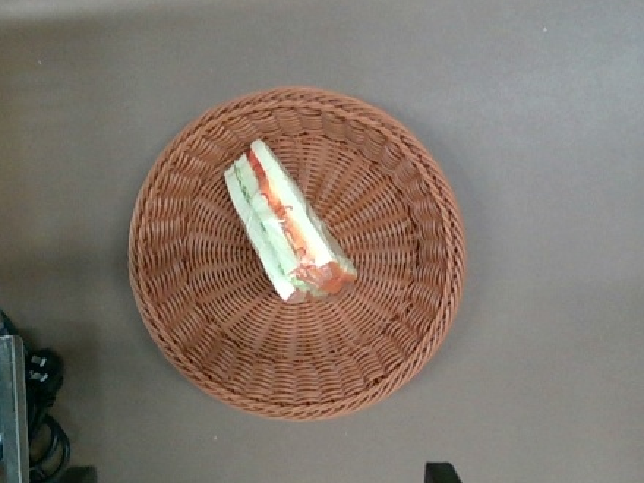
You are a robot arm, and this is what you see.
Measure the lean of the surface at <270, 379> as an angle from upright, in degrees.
40
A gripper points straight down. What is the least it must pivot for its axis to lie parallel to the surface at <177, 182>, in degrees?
30
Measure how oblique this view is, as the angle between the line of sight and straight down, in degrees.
9
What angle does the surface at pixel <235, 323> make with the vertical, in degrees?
86
